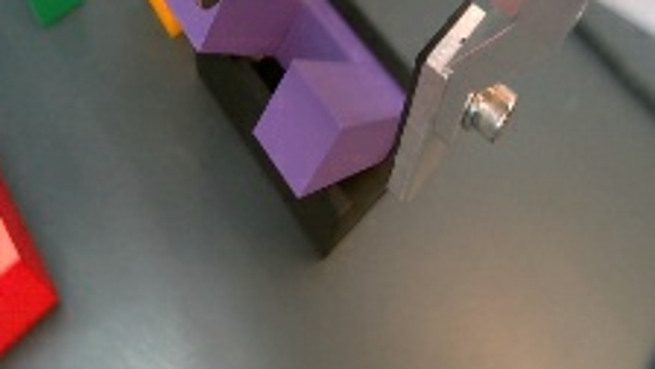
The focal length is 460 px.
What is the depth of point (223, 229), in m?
0.256
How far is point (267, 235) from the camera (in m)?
0.257
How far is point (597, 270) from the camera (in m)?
0.265
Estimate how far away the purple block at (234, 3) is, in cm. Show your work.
Physical span: about 7.0 cm
Edges: (167, 1), (299, 6)
Apparent span = sqrt((299 - 167)^2 + (6 - 1)^2) = 132 px
Depth = focal length * physical span / apparent span = 460 * 7.0 / 132 = 24.4 cm
